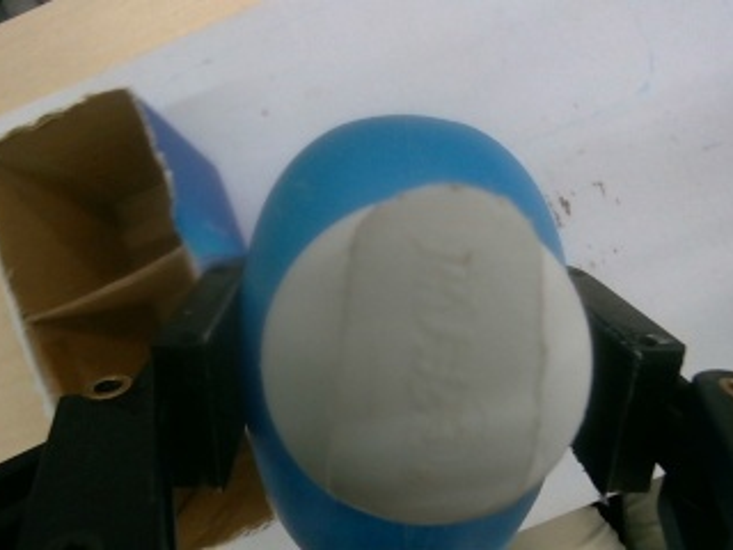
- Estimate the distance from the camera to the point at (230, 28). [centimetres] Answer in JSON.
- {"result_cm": 42.9}
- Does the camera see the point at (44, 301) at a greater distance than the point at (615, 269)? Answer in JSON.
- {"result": false}
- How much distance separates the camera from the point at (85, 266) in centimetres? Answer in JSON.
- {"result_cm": 33.8}
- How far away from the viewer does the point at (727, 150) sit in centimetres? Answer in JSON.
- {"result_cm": 42.4}
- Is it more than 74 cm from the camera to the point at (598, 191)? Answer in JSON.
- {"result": false}
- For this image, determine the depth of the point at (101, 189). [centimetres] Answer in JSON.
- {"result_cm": 37.5}
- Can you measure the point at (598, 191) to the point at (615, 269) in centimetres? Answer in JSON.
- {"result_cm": 6.6}
